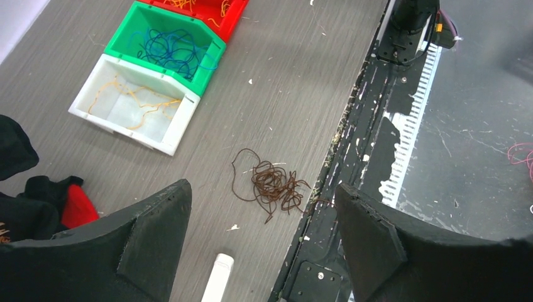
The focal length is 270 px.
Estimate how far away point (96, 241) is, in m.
0.067
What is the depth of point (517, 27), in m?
0.543
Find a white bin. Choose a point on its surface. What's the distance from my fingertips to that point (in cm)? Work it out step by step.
Where the fingertips would meet: pixel (261, 185), depth ≈ 14.9 cm
White bin: pixel (114, 106), depth ≈ 53.4 cm
Ahead = object depth - fingertip depth = 53.4 - 14.9 = 38.5 cm
Right of the fingertips ≈ -29.9 cm
Down from the fingertips ≈ -10.9 cm
Total distance = √(ahead² + right² + down²) = √(38.5² + (-29.9)² + (-10.9)²) = 50.0 cm
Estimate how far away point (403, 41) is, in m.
0.535
